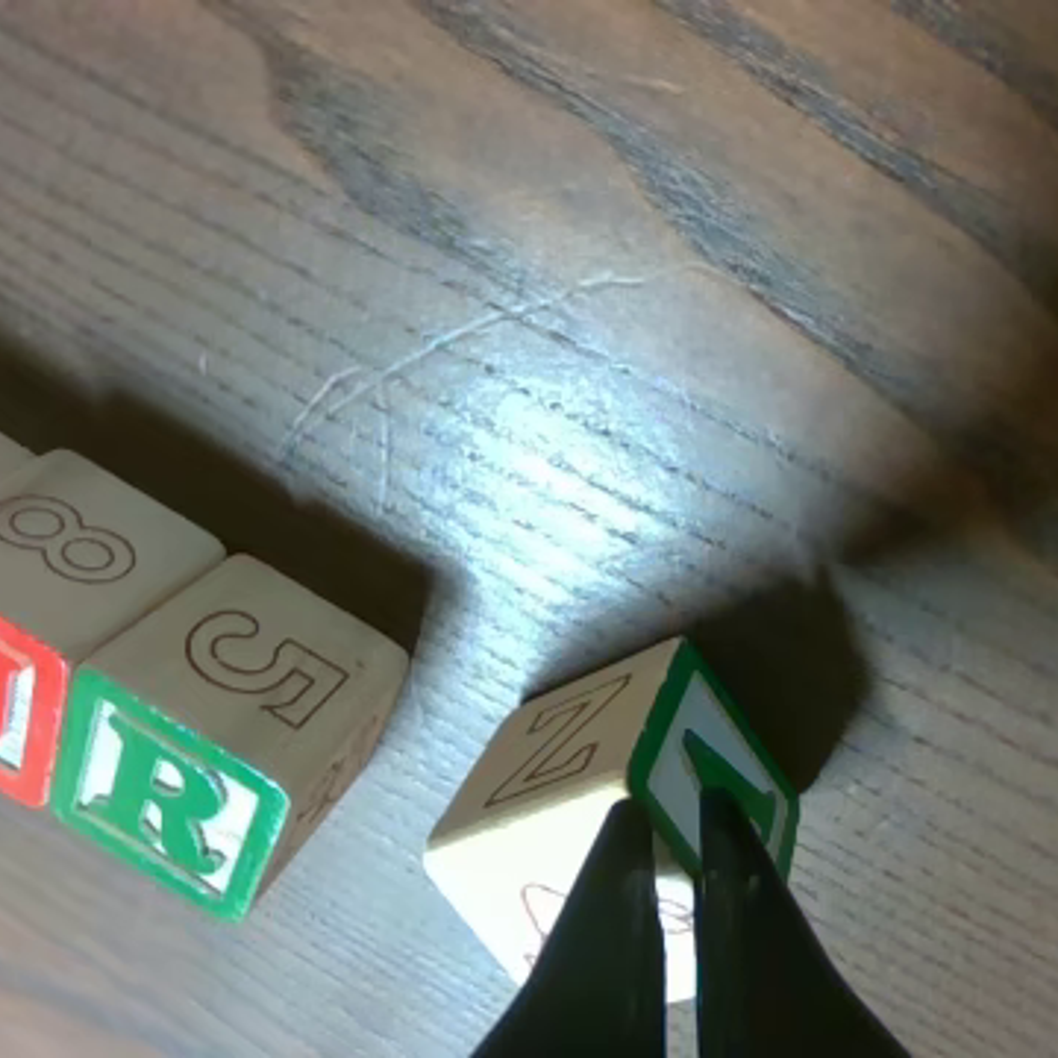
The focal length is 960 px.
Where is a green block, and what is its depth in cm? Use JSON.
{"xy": [180, 809], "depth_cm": 11.7}
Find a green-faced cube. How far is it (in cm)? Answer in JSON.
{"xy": [233, 700], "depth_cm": 11.7}
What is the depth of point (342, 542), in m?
0.13
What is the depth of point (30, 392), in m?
0.14
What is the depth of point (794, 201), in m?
0.10
